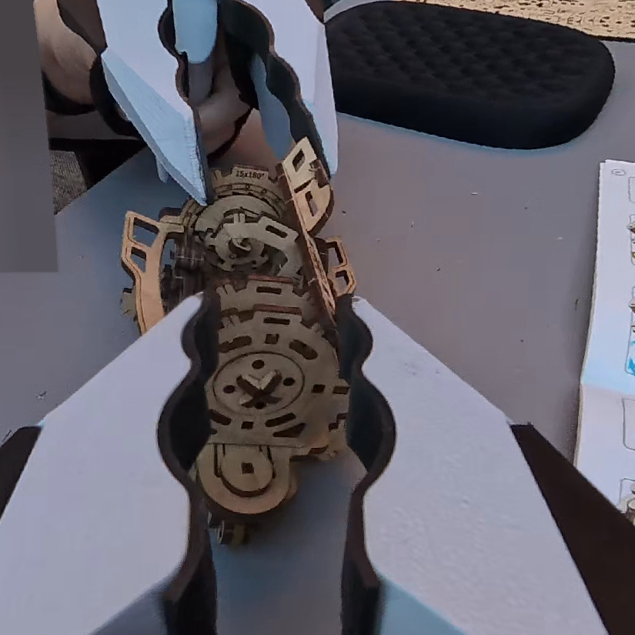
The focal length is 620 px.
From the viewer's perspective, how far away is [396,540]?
7.5cm

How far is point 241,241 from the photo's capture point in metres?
0.190

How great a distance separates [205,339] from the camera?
0.123 meters

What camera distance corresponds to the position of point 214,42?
0.272 m

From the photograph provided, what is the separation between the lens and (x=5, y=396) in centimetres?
23.1

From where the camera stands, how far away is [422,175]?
32.5 centimetres
